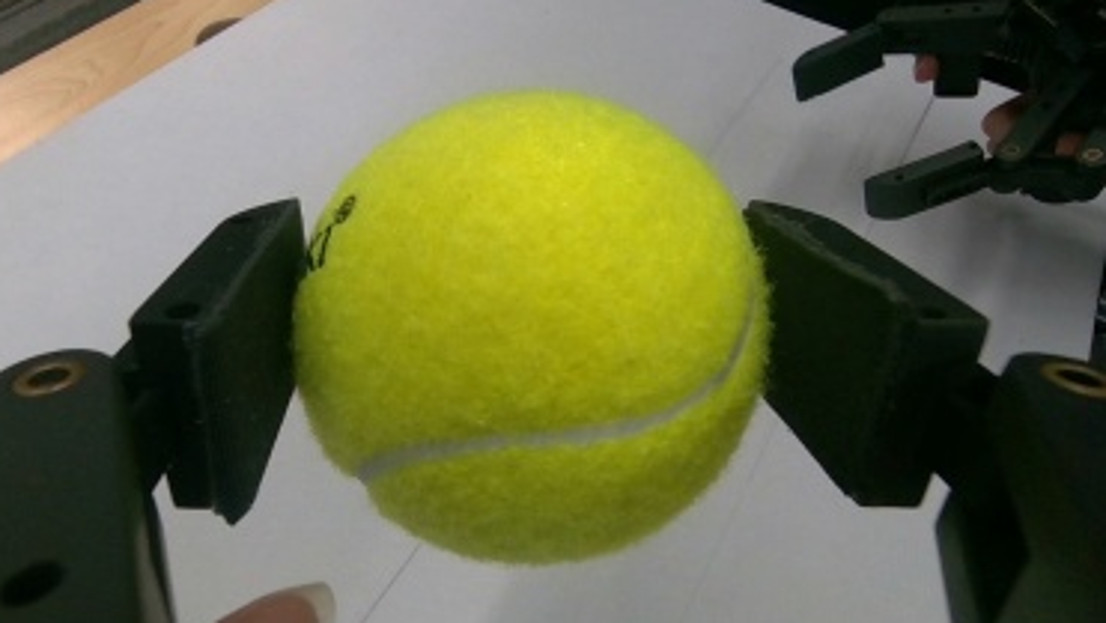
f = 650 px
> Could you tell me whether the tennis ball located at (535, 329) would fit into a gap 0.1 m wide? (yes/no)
yes
